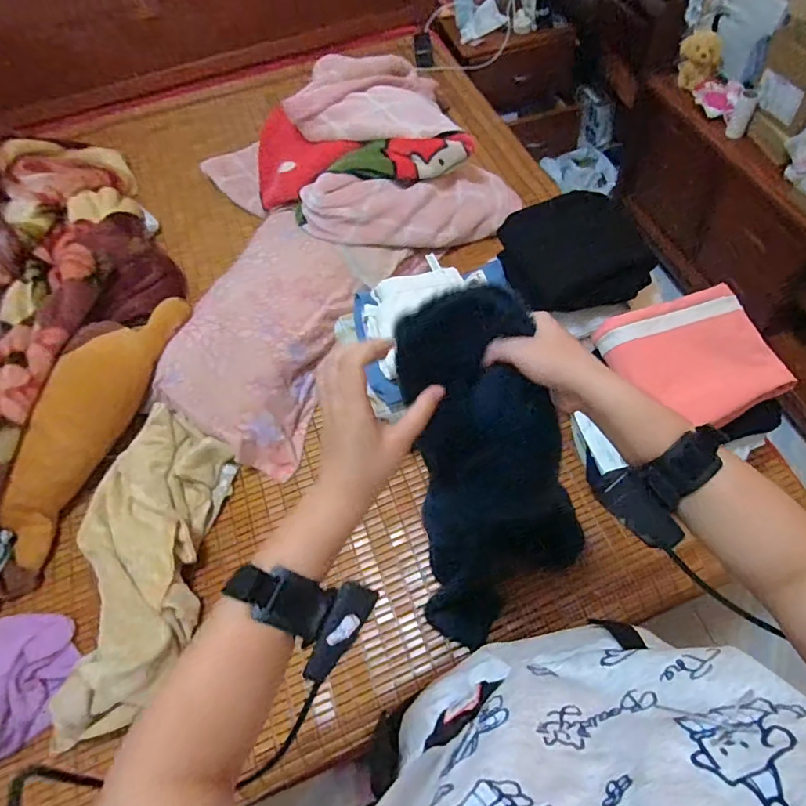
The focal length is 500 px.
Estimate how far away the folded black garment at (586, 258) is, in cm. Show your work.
Edges: (498, 256), (655, 256)
Actual size ~ 28.8 cm
Size in pixels = 655 - 498 = 157 px
Distance from the camera = focal length * actual size / size in pixels = 500 * 28.8 / 157 = 91.7 cm
